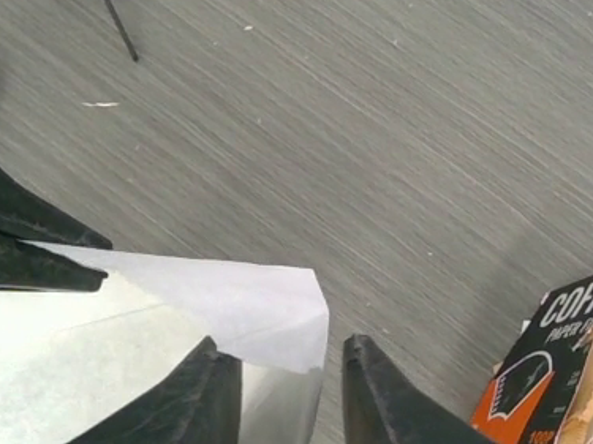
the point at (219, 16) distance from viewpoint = 52.5 centimeters.
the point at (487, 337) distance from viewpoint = 46.6 centimeters.
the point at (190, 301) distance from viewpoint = 16.4 centimeters.
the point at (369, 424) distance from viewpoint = 9.4 centimeters.
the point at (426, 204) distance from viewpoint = 49.2 centimeters.
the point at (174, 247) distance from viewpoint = 46.8 centimeters.
